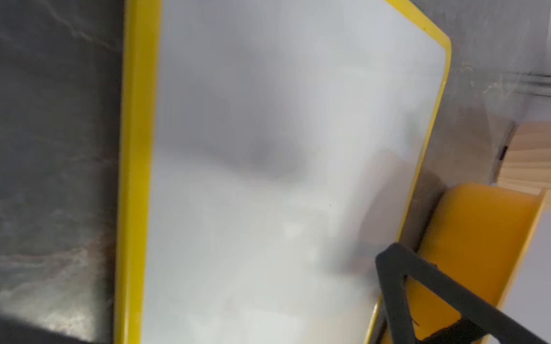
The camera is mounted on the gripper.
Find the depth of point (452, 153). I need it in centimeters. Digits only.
31.7
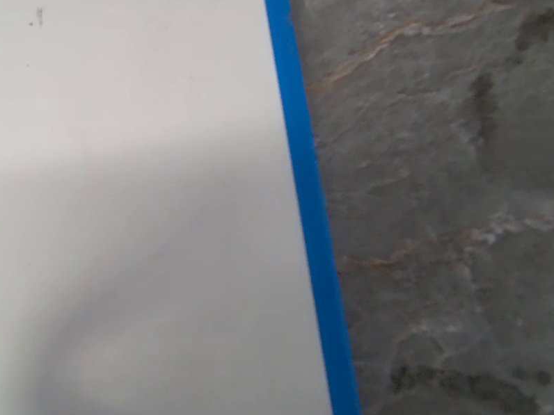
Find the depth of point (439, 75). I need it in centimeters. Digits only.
11.9
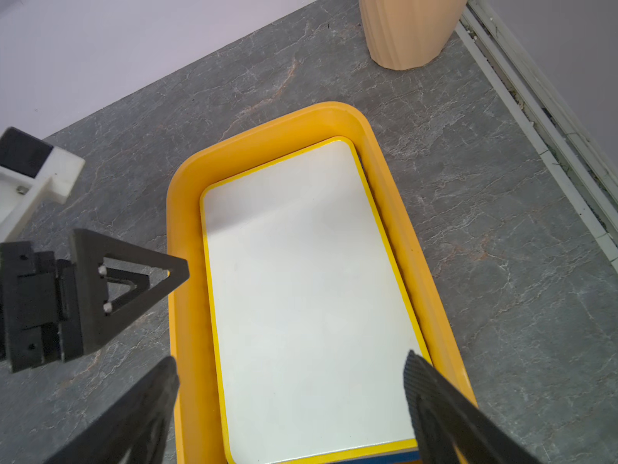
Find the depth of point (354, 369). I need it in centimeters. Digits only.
25.0
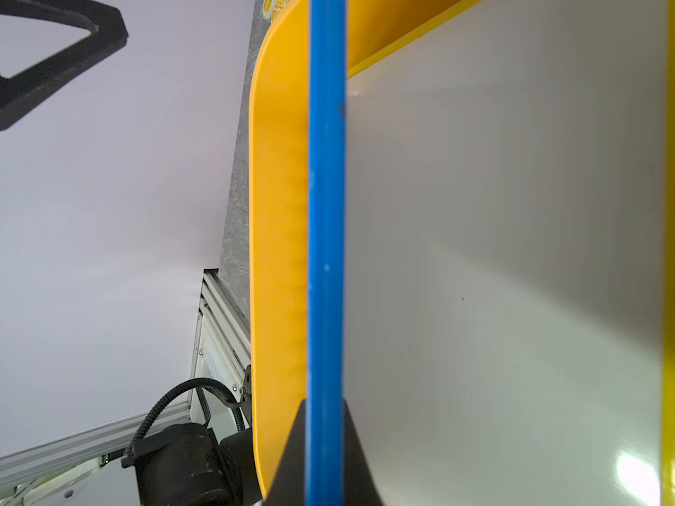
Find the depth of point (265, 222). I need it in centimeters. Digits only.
22.5
